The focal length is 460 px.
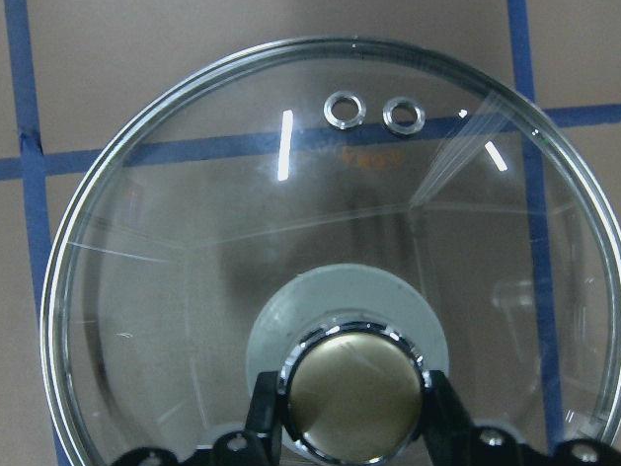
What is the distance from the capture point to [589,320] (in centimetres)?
23.1

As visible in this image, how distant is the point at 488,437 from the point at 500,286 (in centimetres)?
13.0

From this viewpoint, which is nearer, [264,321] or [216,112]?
[264,321]

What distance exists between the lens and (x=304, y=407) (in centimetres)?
13.5

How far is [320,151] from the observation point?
0.22 m

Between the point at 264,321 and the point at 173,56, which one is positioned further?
the point at 173,56

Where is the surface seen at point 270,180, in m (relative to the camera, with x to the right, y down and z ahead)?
(-0.019, -0.025, 0.217)

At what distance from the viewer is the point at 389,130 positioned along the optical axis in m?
0.22

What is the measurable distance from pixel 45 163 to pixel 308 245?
0.13 metres

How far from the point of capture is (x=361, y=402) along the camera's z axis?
135 millimetres

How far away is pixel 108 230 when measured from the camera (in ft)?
0.70

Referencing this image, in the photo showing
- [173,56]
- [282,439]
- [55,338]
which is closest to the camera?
[282,439]

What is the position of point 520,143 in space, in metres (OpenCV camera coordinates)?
(0.105, -0.044, 0.226)

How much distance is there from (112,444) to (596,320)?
24.7 centimetres

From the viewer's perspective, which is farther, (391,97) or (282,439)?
(391,97)

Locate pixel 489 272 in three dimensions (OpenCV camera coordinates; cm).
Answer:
(8.9, 2.0, 22.7)

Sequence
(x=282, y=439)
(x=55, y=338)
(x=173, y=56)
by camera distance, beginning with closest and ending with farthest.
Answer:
(x=282, y=439)
(x=55, y=338)
(x=173, y=56)

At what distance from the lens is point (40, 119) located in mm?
209

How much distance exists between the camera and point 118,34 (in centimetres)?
21.0

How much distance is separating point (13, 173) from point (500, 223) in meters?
0.23

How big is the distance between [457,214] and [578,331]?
87 mm

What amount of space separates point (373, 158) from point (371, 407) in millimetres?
123

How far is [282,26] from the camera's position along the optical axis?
0.709 ft
